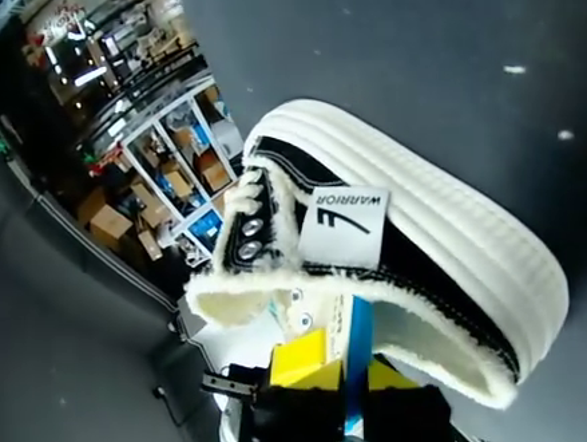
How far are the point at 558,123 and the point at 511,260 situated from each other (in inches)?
2.03

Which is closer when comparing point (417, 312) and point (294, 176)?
point (417, 312)

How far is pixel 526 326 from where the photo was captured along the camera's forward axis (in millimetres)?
67

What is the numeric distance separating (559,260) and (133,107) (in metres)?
3.21

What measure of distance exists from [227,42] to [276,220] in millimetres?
230

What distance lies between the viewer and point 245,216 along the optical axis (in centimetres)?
15.8

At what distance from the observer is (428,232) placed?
96 millimetres

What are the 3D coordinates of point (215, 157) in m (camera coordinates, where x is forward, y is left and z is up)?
(2.844, 0.832, 0.672)

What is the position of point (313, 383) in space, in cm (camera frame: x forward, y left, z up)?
(7.7, -0.4, -5.0)

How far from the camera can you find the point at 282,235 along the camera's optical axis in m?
0.13

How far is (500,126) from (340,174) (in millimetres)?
76

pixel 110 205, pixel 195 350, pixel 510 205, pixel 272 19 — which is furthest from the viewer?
pixel 195 350

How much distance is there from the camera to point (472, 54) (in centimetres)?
6.1

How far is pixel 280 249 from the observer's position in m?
0.12

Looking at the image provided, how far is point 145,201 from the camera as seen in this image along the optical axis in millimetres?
2596

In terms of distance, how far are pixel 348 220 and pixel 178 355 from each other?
4686 millimetres

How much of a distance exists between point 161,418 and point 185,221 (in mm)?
2848

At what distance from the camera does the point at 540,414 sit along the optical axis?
0.364 ft

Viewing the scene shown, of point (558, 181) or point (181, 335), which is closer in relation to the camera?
point (558, 181)

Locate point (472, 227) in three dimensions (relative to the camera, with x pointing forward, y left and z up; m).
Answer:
(0.088, -0.065, -0.001)

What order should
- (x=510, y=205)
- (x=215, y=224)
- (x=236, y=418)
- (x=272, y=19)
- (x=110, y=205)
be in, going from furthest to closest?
(x=215, y=224), (x=110, y=205), (x=236, y=418), (x=272, y=19), (x=510, y=205)

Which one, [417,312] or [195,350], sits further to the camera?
[195,350]

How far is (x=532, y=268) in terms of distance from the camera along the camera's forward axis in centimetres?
7.1
